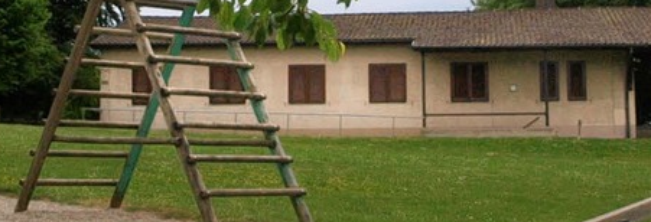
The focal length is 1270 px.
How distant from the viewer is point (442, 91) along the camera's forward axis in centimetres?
4379

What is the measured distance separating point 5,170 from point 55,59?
34.1 m

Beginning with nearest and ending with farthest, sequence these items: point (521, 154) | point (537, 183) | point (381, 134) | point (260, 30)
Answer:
point (260, 30) → point (537, 183) → point (521, 154) → point (381, 134)

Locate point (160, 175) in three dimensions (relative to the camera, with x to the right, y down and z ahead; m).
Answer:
(-2.69, 1.05, 20.77)

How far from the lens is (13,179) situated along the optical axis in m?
18.2

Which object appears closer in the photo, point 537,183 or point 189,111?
point 537,183

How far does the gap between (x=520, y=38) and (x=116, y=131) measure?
15484 millimetres

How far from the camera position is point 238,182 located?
2050 cm

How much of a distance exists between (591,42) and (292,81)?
10.1 meters

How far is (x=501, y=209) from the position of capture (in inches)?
700

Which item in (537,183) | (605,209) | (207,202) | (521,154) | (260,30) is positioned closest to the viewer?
(260,30)

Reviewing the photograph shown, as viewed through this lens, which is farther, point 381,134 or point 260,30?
point 381,134

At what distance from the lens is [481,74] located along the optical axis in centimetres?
4399

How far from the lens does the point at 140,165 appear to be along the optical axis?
75.2 ft

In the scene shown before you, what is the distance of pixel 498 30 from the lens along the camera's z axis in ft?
145

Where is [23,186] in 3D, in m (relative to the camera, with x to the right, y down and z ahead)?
(-3.15, 0.79, 13.22)

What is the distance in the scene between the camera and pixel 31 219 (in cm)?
1260

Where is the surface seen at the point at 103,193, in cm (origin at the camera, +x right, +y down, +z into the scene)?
(-285, 106, 1623)

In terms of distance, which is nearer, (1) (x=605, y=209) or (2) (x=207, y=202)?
(2) (x=207, y=202)

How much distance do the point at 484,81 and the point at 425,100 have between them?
7.03 ft

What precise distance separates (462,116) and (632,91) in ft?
19.1

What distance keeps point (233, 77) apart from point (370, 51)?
4.83 metres

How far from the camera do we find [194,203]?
50.6ft
